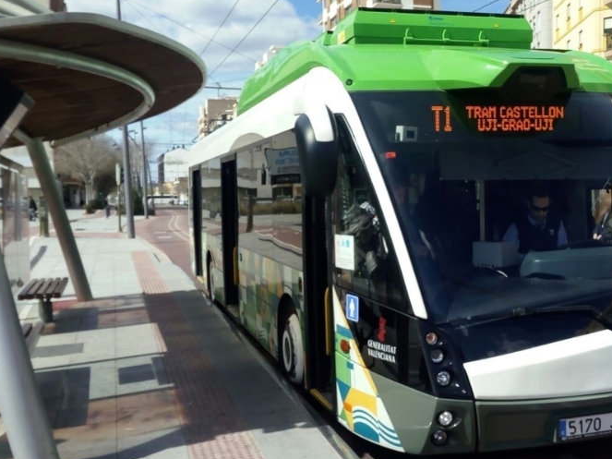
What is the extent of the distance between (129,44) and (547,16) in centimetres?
6678

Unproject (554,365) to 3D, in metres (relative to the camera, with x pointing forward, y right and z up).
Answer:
(4.74, 1.52, -0.83)

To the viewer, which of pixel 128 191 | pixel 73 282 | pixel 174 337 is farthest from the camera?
pixel 128 191

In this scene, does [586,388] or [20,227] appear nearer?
[586,388]

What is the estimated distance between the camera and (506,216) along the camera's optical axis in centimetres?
518

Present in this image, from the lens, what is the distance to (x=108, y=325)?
11716 millimetres

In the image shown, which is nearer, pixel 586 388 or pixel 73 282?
pixel 586 388

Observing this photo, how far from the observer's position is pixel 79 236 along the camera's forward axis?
122ft

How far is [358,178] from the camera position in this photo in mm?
5257

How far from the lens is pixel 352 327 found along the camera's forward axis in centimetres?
543

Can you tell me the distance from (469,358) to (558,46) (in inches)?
2333

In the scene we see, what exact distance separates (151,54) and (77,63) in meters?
0.66

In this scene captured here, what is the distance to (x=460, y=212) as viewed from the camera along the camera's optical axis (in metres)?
5.13

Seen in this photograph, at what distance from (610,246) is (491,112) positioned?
1215mm

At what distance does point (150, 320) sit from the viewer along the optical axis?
12.2m

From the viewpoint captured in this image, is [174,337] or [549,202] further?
[174,337]

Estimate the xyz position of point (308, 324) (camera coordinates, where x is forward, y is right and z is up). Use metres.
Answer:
(6.38, 0.02, -0.78)

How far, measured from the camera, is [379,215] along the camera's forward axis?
507cm

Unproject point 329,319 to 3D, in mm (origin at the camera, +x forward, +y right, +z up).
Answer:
(5927, 176, -680)

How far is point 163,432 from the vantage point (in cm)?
641

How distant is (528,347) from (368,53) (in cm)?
244

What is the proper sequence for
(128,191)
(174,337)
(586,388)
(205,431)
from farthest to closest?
(128,191) → (174,337) → (205,431) → (586,388)

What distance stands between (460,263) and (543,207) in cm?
76
